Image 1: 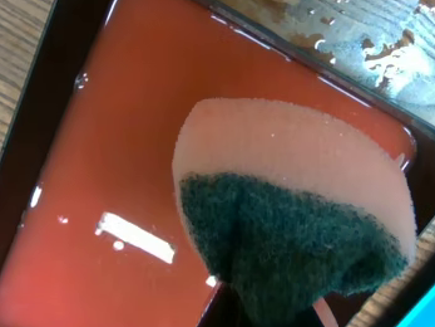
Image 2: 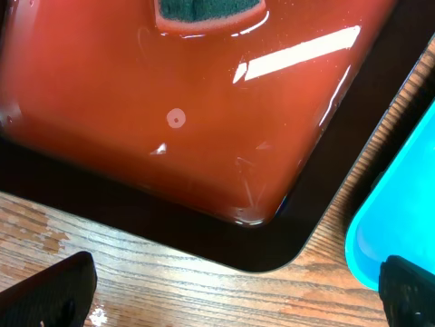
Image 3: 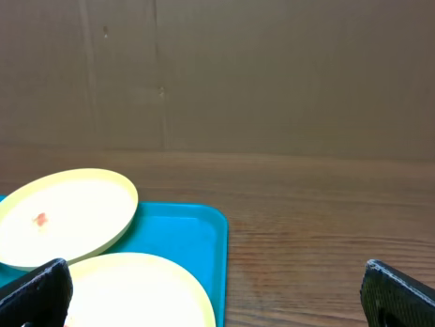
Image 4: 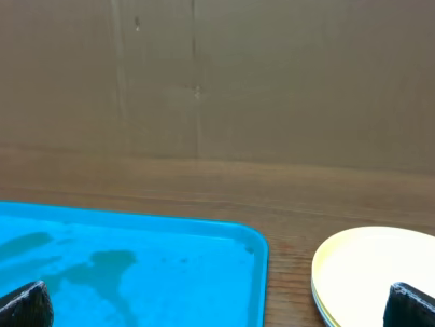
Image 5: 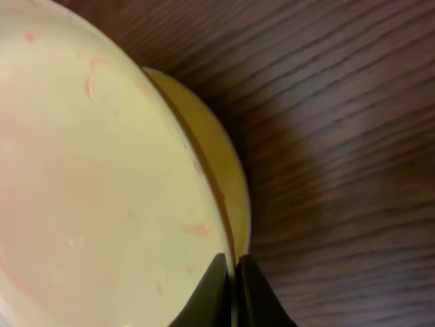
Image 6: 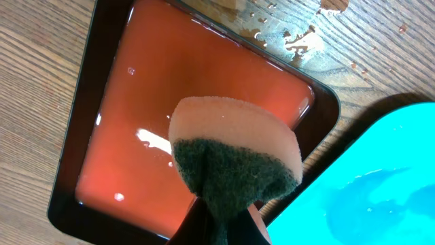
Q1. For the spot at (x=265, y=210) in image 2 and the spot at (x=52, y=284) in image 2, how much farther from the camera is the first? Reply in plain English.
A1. It's 4.4 inches deeper.

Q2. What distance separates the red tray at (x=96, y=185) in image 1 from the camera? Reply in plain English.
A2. Looks like 9.4 inches.

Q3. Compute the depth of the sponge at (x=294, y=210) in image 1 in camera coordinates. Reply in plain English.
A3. It's roughly 3.0 inches from the lens.

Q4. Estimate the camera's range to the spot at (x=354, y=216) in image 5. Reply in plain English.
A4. It's about 6.5 inches away.

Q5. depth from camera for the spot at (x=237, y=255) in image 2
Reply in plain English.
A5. Close to 6.5 inches.

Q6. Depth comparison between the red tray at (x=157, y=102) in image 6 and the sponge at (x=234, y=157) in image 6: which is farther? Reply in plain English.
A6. Farther: the red tray

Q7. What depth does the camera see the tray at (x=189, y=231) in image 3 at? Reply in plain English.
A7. 15.7 inches or so.

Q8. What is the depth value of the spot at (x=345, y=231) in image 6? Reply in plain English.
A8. Around 10.4 inches.

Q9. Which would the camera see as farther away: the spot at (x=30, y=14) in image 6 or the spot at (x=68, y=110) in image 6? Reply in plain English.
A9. My answer is the spot at (x=68, y=110) in image 6.

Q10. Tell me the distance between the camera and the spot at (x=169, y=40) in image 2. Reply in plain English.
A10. Depth: 6.0 inches.

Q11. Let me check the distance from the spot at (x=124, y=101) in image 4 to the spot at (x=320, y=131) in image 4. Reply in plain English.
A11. They're about 14.1 inches apart.

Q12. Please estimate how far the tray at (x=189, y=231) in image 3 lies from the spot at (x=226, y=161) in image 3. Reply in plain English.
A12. About 9.0 inches, straight-line.

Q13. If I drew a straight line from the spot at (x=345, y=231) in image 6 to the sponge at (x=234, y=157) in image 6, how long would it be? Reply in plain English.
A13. Just about 10.8 inches.

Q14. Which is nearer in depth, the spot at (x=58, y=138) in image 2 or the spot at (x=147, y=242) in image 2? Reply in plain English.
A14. The spot at (x=58, y=138) in image 2, it seems.

